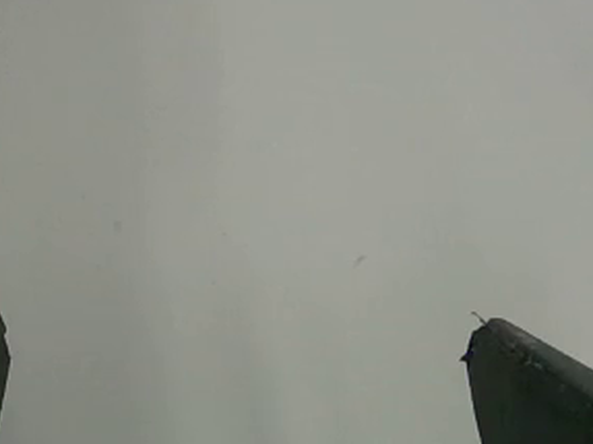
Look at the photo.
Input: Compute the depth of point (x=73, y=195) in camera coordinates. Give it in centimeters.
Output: roughly 40.2 centimeters
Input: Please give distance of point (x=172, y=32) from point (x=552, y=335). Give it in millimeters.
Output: roughly 263 millimeters
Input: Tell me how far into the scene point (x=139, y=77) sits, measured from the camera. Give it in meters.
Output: roughly 0.444 meters
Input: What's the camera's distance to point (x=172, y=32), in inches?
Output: roughly 18.2 inches
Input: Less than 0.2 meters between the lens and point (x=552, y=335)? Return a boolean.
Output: false
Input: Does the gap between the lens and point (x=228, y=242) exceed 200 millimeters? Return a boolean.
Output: true
